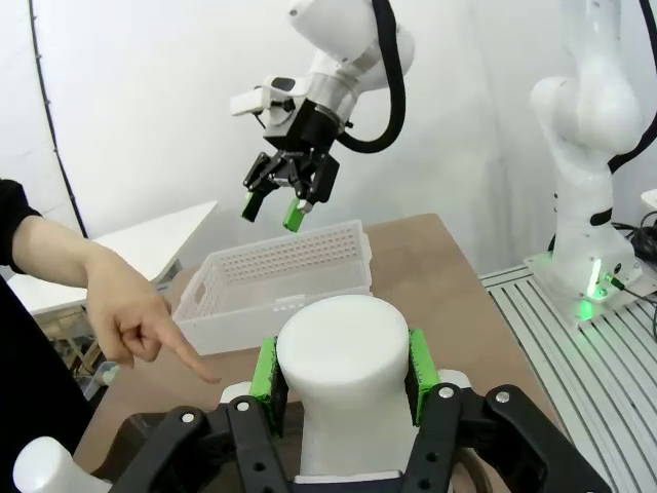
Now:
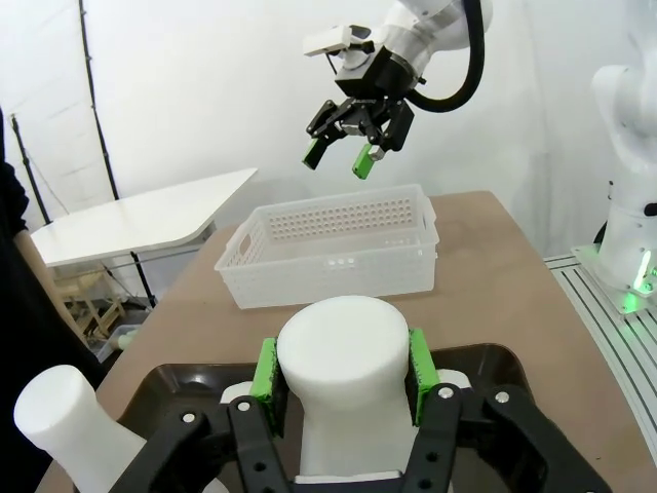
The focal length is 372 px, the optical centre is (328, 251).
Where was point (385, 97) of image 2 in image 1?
[311, 149]
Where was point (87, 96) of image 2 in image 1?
[49, 140]
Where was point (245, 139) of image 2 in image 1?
[204, 171]
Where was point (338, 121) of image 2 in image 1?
[270, 174]
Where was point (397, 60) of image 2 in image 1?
[322, 109]
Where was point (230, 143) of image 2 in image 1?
[190, 177]
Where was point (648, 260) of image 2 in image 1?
[599, 267]
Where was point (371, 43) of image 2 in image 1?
[291, 101]
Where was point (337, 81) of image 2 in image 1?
[265, 137]
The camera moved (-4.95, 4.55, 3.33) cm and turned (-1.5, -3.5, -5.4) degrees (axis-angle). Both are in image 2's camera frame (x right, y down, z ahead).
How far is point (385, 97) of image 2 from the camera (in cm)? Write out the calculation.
Same point in image 1: (311, 149)
Lens distortion: too large to triangulate
Depth by eye ~ 42.7 cm
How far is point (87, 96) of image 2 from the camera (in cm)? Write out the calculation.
Same point in image 1: (49, 140)
Lens distortion: too large to triangulate
Depth by eye ~ 155.0 cm
